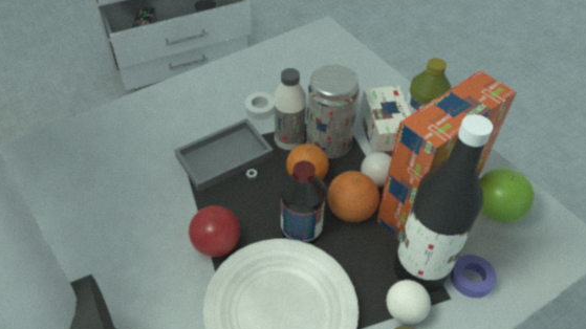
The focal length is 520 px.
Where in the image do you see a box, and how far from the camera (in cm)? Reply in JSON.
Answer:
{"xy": [383, 116], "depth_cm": 89.0}

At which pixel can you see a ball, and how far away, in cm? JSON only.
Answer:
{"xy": [408, 302], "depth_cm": 69.0}

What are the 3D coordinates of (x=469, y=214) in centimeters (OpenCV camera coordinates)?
(20.1, 5.7, 61.4)

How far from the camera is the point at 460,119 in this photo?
26.38 inches

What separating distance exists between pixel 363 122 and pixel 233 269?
1.235ft

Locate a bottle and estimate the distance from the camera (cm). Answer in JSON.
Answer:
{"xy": [289, 110], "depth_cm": 85.6}

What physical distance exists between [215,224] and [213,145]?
225mm

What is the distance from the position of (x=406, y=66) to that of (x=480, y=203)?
1.643 meters

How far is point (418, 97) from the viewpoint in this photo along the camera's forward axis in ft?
2.871

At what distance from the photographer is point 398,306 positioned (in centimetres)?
69.4

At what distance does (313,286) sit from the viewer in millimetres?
755

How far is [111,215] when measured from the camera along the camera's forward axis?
833 millimetres

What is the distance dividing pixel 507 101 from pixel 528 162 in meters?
1.264

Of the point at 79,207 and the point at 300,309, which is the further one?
the point at 79,207

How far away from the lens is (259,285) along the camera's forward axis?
75.4 centimetres

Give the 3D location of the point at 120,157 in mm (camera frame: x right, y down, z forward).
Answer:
(-306, -12, 913)

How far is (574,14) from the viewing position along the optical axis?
7.976ft

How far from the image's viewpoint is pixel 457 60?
2.211 meters
